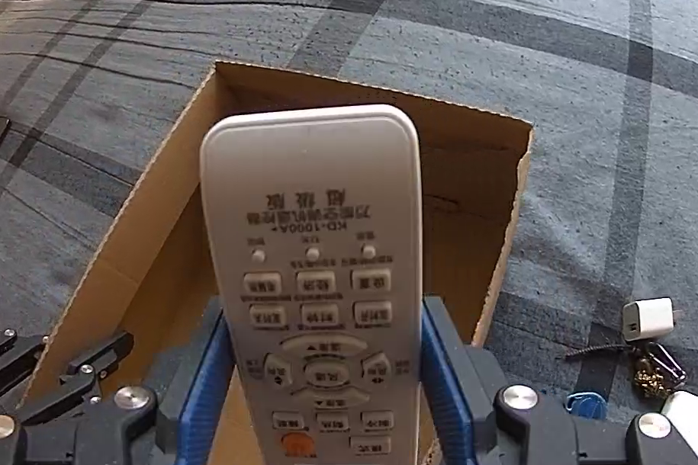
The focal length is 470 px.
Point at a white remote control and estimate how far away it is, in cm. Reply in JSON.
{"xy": [316, 236], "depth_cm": 9.8}
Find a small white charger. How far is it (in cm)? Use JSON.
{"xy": [647, 317], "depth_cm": 25.3}
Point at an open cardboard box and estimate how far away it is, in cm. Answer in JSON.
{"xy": [168, 245], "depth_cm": 30.9}
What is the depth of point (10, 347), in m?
0.232
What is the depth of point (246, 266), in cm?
10.2
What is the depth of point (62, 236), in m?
0.402
